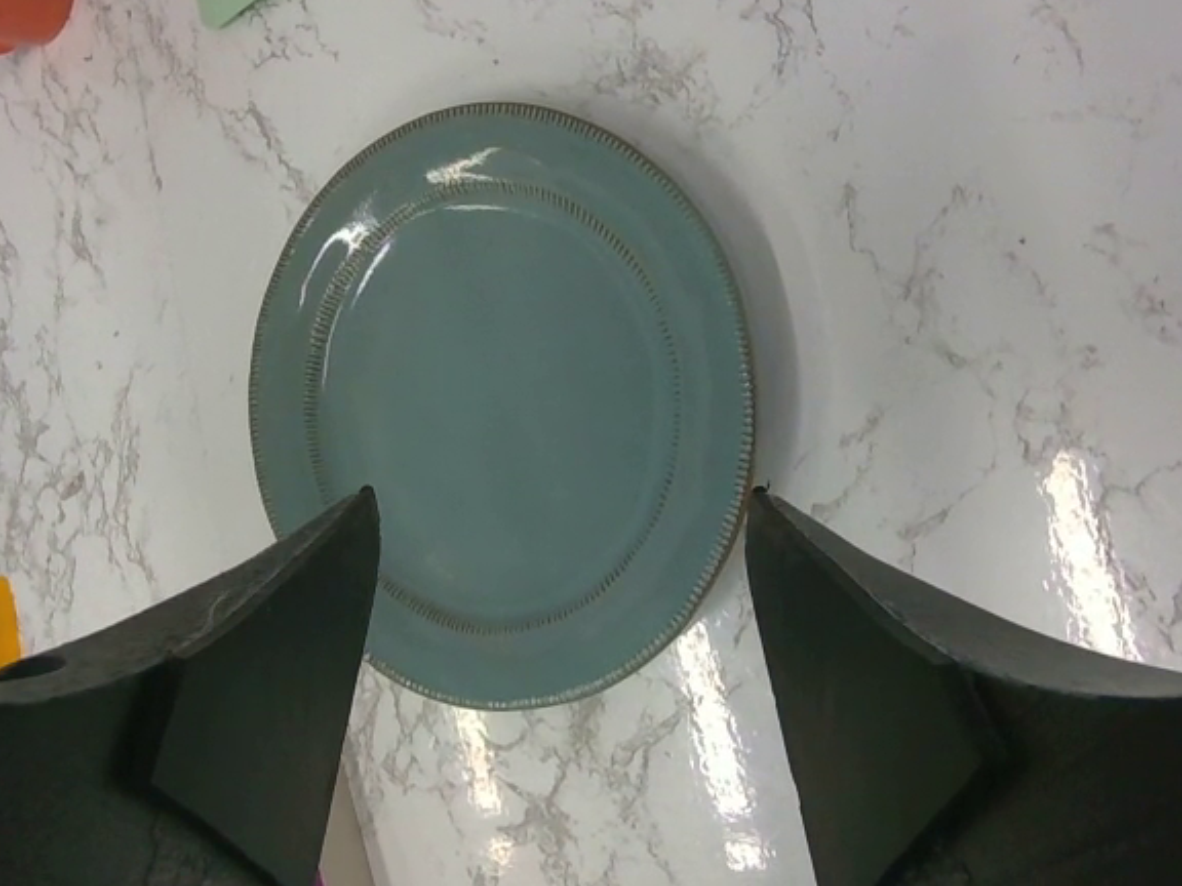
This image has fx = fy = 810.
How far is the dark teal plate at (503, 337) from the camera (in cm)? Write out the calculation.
Actual size ≈ 21.7 cm
Edge pixels: (501, 103), (501, 706)
Size in the image = 706 − 103 = 603 px
Distance = focal length × actual size ÷ size in the image = 810 × 21.7 ÷ 603 = 29.1 cm
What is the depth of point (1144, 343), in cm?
21.4
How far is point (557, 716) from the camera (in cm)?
30.1
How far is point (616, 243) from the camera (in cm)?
27.0
